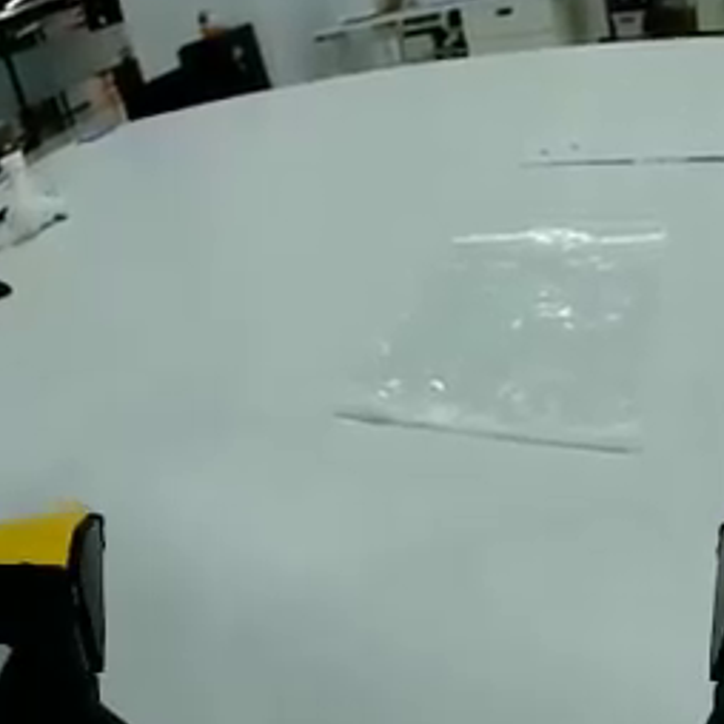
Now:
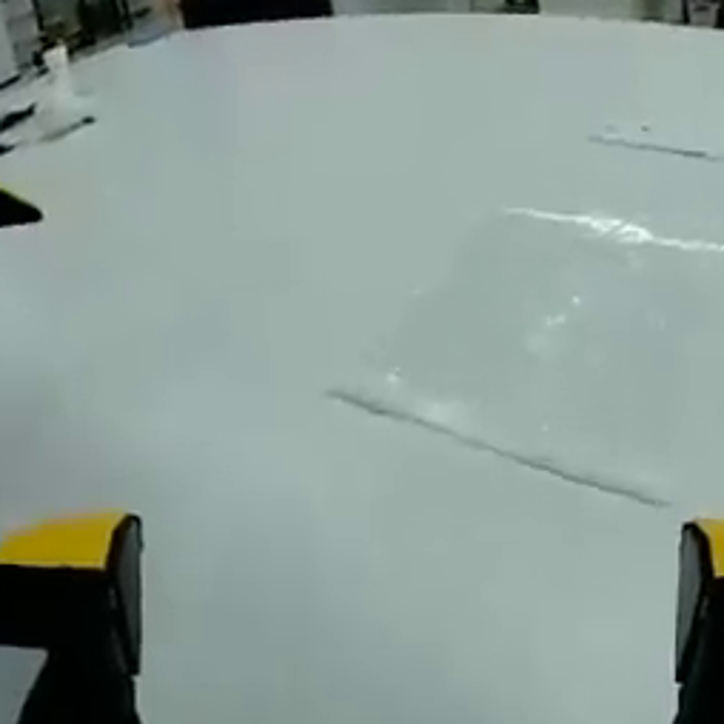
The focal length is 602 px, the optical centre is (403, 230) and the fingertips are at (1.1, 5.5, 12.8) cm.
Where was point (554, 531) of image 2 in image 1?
[551, 493]
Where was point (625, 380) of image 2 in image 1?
[591, 362]
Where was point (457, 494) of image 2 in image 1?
[460, 477]
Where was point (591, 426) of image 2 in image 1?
[568, 404]
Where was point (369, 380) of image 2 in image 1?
[361, 399]
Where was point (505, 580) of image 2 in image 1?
[517, 538]
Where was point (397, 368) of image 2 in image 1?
[386, 384]
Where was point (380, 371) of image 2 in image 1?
[370, 389]
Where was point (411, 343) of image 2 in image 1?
[396, 363]
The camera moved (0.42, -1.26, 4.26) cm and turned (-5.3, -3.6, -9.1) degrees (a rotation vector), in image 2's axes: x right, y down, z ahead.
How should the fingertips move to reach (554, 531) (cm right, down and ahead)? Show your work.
Same point in image 1: (551, 493)
Lens distortion: too large to triangulate
Depth: about 21.2 cm
Right of the camera: about 6.0 cm
Down from the camera: about 11.9 cm
Offset = (right, down, depth) - fingertips = (6.0, 11.9, 21.2) - (1.1, 5.5, 12.8) = (4.9, 6.4, 8.4) cm
Would closing now pinch that exact spot? no
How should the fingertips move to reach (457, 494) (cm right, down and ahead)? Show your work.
Same point in image 1: (460, 477)
Lens distortion: significant, but it mostly cancels in the depth
With the camera's turn undone = (460, 477) rotated by (5.3, 3.6, 9.1) degrees = (461, 424)
Disparity in y = 424 - 494 = -70 px
Pixels from centre = 424 - 230 = 194 px
Depth = (focal length * move down - pixels from centre * move ahead) / disparity = (602 * (-1.26) - 194 * 4.26) / (-70) = (-758.52 - 826.44) / (-70) = -1584.96 / (-70) = 22.6 cm
Right of the camera: about 2.2 cm
Down from the camera: about 10.7 cm
Offset = (right, down, depth) - fingertips = (2.2, 10.7, 22.6) - (1.1, 5.5, 12.8) = (1.1, 5.2, 9.8) cm
Would closing now pinch that exact spot? no
